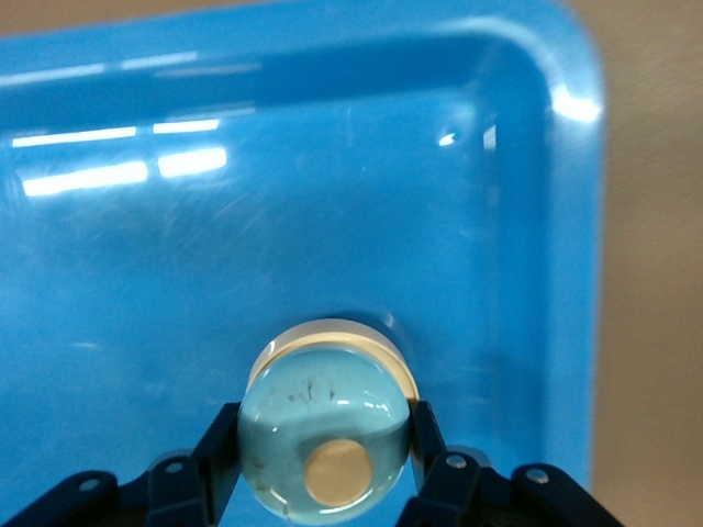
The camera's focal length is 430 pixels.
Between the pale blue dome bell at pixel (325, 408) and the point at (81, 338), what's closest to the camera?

the pale blue dome bell at pixel (325, 408)

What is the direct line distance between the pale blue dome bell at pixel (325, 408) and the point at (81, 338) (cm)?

roughly 11.9 cm

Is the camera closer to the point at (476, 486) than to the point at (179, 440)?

yep

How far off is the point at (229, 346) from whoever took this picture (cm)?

roughly 17.4 cm

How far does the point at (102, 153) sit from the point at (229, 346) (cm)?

roughly 8.9 cm

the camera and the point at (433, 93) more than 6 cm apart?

yep

